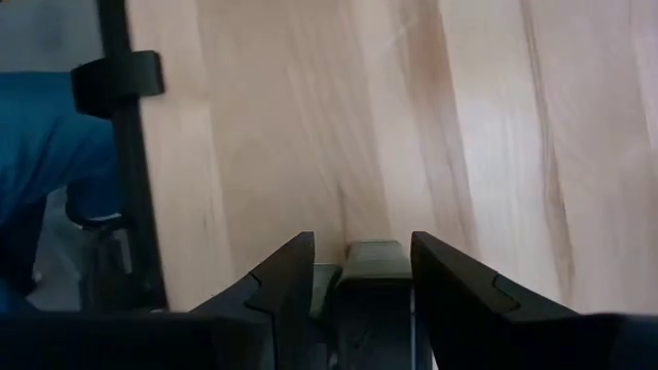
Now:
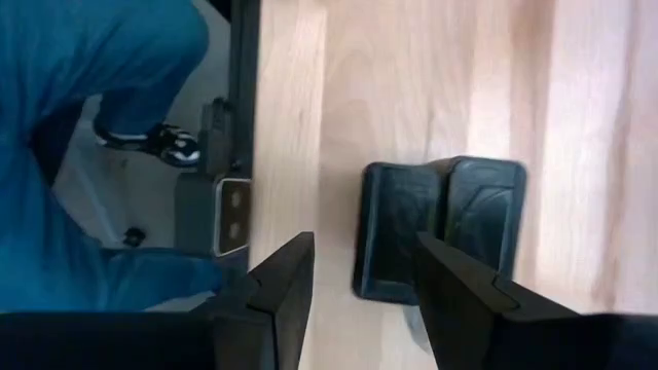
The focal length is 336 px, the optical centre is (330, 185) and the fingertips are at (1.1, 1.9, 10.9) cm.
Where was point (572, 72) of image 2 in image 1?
[482, 120]
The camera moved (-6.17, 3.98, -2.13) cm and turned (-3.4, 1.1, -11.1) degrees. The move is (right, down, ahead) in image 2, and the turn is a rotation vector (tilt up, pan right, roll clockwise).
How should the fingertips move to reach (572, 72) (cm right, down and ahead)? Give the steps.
Same point in image 1: (482, 120)
Lens distortion: small
With the camera's turn undone = (482, 120) rotated by (3.4, -1.1, 11.1) degrees = (487, 130)
Disparity in x = 487 - 572 = -85 px
Pixels from centre = 487 - 330 = 157 px
Depth = (focal length * move right - pixels from centre * move ahead) / disparity = (336 * (-6.17) - 157 * (-2.13)) / (-85) = (-2073.12 - (-334.41)) / (-85) = -1738.71 / (-85) = 20.5 cm
Right of the camera ~ 14.9 cm
Down from the camera ~ -7.0 cm
Offset = (right, down, depth) - fingertips = (14.9, -7.0, 20.5) - (1.1, 1.9, 10.9) = (13.8, -8.9, 9.6) cm
Is that point where the fingertips would close? no
